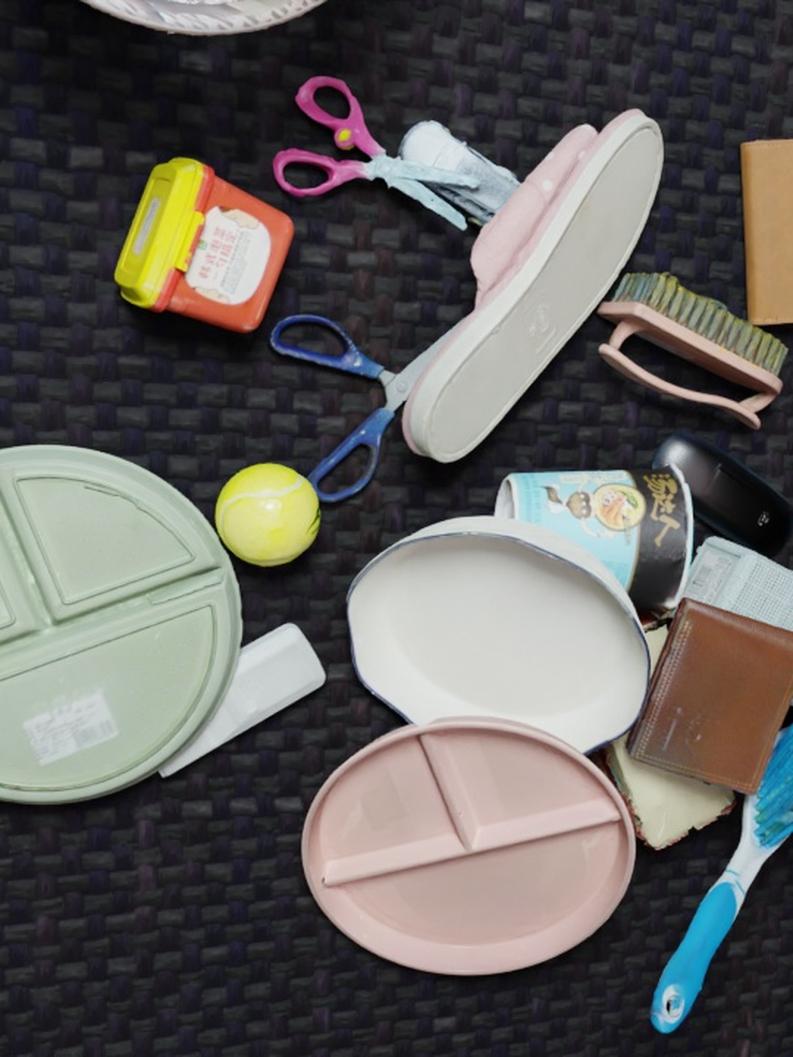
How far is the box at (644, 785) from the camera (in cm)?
99.4
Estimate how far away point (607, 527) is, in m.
0.88
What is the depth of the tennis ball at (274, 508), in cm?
86.1
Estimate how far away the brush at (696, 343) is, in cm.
95.7
